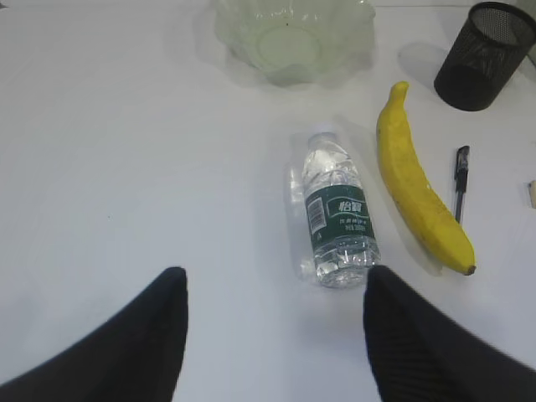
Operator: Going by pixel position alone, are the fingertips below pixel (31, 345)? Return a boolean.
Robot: False.
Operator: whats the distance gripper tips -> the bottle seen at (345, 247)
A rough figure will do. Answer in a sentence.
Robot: The bottle seen at (345, 247) lies roughly 25 centimeters from the fingertips.
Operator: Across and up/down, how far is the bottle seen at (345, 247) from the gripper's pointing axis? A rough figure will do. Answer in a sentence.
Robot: Move the gripper 6 centimeters to the right and 10 centimeters down.
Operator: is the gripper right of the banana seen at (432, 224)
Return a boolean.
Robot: false
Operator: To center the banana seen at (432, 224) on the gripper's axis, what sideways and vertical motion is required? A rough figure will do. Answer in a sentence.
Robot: It's 15 centimeters to the right and 10 centimeters down in the gripper's frame.
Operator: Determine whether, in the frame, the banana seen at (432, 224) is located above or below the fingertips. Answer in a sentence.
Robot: In the frame, the banana seen at (432, 224) is above the fingertips.
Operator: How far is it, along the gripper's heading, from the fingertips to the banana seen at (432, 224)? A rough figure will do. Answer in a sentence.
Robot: The along-axis distance from the fingertips to the banana seen at (432, 224) works out to 26 centimeters.
